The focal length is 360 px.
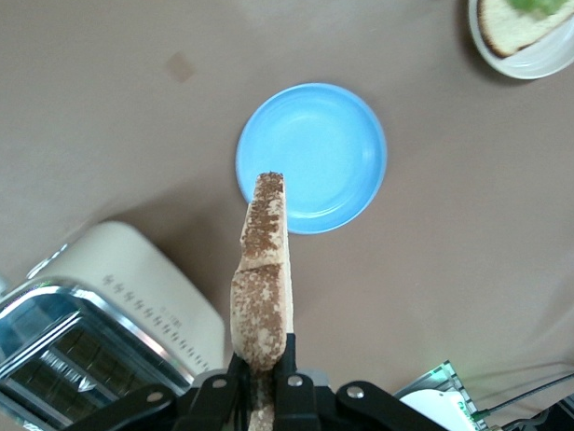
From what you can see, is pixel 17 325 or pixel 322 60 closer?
pixel 17 325

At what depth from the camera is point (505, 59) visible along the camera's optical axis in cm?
48.3

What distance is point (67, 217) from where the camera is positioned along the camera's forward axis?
1.557 feet

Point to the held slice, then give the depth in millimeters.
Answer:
[265, 270], 141 millimeters

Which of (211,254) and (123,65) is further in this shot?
(211,254)

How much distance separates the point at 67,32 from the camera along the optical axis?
41.3cm

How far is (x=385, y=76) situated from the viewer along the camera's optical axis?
1.574 ft

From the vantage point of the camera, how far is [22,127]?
1.429ft

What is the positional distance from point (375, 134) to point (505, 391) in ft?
1.928

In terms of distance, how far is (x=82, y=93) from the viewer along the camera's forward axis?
0.434 metres

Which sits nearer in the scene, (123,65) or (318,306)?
(123,65)

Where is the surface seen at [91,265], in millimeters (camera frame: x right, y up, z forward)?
(-194, -50, 359)

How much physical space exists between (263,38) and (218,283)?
0.338 m

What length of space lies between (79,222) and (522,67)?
2.080 feet

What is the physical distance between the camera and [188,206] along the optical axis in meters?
0.494

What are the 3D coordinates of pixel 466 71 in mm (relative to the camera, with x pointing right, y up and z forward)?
(247, 198, 493)

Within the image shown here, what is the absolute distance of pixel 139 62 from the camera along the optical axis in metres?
0.432

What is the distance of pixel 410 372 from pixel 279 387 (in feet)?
2.033
